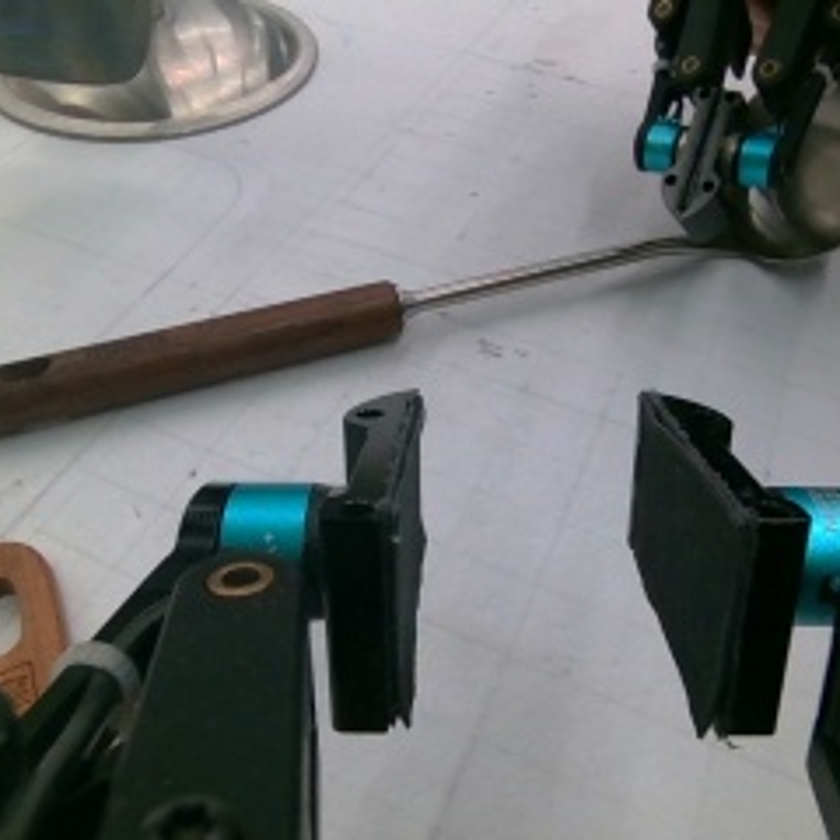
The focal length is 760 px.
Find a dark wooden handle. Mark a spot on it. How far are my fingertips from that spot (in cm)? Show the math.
Where the fingertips would meet: pixel (524, 462), depth ≈ 11.2 cm
Dark wooden handle: pixel (26, 393), depth ≈ 19.8 cm
Ahead = object depth - fingertip depth = 19.8 - 11.2 = 8.6 cm
Right of the fingertips ≈ -12.2 cm
Down from the fingertips ≈ -1.3 cm
Straight-line distance = sqrt(ahead^2 + right^2 + down^2) = sqrt(8.6^2 + (-12.2)^2 + (-1.3)^2) = 15.0 cm
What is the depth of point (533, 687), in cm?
16.8
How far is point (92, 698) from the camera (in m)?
0.061
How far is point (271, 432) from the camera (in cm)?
21.1
